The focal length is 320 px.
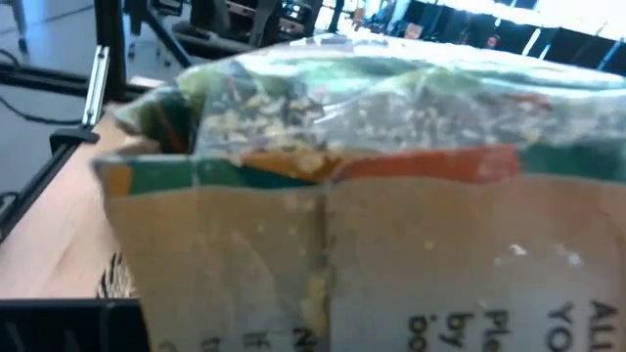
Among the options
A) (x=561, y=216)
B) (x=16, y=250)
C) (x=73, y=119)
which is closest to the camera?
(x=561, y=216)

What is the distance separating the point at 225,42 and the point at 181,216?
1168 mm

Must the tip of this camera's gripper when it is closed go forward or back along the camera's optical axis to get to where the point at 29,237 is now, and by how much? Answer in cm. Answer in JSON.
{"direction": "forward", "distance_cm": 22.6}

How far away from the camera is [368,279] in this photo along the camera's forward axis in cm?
5.0

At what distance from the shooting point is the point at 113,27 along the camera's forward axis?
0.57 meters

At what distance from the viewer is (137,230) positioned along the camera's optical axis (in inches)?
1.90

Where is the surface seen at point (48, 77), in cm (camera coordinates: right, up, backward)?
(-51.5, 19.8, -61.8)

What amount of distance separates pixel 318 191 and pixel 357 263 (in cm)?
1.3

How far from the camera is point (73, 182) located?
16.63 inches

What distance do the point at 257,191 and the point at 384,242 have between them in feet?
0.07

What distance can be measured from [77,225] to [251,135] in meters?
0.41

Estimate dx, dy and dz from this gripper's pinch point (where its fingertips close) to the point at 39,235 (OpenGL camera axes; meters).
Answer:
(-0.303, -0.043, -0.230)

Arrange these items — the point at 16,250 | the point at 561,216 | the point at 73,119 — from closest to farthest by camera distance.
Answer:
1. the point at 561,216
2. the point at 16,250
3. the point at 73,119

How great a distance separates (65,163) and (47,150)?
0.05m

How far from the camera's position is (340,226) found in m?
0.05

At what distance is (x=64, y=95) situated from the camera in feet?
2.02

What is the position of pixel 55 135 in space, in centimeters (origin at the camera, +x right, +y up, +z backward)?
(-39.6, 6.6, -48.8)

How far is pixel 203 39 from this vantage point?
1.05m

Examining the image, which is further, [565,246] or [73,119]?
[73,119]

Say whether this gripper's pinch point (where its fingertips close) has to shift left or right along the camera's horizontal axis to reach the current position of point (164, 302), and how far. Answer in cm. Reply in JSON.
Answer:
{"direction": "left", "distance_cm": 3.4}

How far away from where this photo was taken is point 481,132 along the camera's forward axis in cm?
4.9

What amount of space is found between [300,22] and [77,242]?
0.38 meters

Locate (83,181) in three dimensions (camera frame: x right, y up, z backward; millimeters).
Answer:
(-309, -4, -429)

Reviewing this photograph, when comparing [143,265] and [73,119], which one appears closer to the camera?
[143,265]

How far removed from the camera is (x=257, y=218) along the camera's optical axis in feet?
0.16

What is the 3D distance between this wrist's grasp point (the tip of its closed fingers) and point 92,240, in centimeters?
35.6

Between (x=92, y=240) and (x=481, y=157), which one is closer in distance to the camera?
(x=481, y=157)
